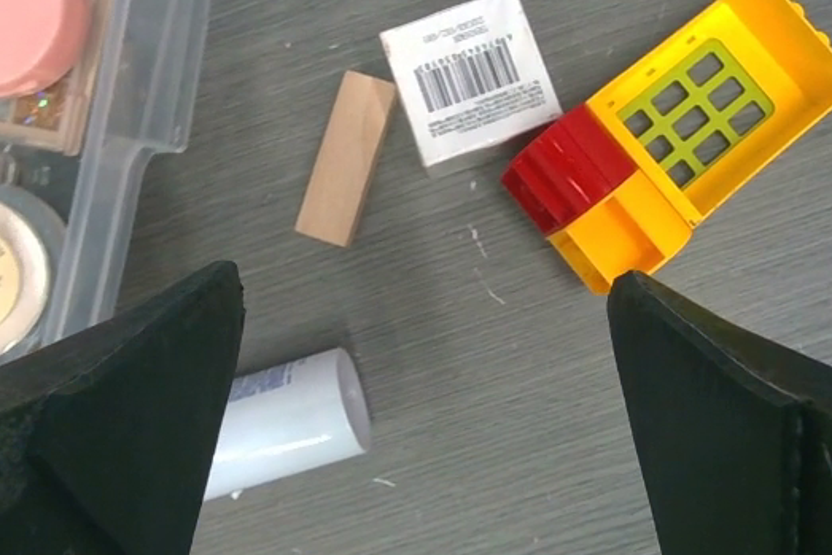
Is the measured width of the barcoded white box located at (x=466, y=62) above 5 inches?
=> No.
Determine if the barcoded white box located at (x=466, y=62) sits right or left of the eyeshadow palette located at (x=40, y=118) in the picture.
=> right
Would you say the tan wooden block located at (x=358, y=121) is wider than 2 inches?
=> No.
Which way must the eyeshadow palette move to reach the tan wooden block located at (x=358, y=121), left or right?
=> right
